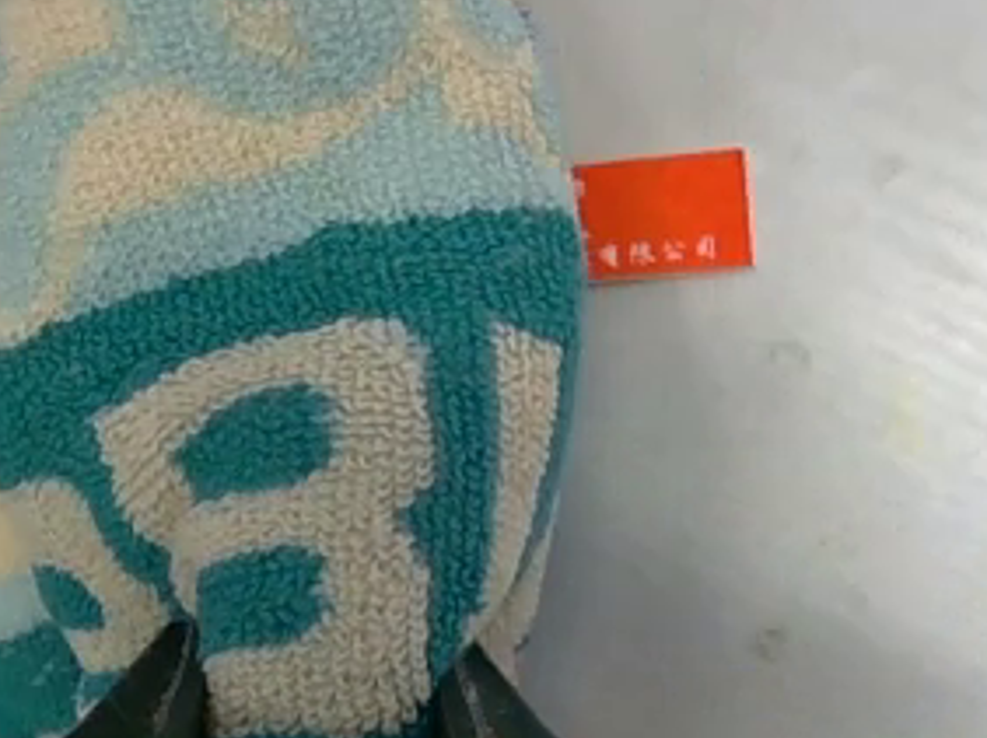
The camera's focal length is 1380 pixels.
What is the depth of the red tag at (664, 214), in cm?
17.5
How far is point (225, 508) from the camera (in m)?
0.123
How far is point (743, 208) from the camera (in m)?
0.170
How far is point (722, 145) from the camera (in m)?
0.171
